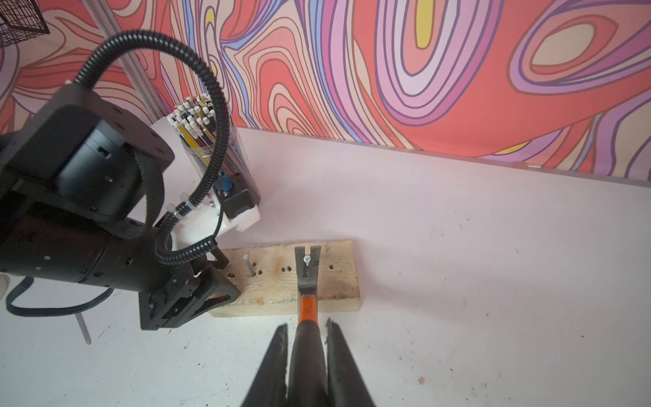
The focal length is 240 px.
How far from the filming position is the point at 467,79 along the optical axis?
43.8 cm

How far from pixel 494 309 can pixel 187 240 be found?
36.9cm

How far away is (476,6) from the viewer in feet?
1.231

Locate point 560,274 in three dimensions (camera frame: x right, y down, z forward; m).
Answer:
(0.312, 0.088, 0.338)

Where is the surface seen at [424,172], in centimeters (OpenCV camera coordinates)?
(19.3, -5.7, 47.9)

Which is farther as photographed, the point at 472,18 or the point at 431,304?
the point at 472,18

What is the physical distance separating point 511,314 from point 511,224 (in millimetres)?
143

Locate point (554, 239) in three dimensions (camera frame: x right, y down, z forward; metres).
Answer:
(0.336, 0.049, 0.372)

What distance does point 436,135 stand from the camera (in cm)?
51.9

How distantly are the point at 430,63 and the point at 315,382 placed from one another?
1.666ft

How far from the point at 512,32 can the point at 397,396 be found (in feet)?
1.639

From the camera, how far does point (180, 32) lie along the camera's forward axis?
545 mm

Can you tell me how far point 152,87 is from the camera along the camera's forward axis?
0.689 metres

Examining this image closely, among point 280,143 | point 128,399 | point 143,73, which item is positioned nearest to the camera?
point 128,399

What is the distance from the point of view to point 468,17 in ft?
1.266

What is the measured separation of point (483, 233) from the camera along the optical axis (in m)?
0.385

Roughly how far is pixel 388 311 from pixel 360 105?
1.310 feet

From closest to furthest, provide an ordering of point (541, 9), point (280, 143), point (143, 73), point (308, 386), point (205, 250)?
1. point (308, 386)
2. point (205, 250)
3. point (541, 9)
4. point (280, 143)
5. point (143, 73)

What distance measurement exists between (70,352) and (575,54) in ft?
2.698

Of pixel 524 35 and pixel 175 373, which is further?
pixel 524 35

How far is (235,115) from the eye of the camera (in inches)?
25.81

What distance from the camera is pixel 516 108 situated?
1.454ft

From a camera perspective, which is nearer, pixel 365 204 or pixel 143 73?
pixel 365 204
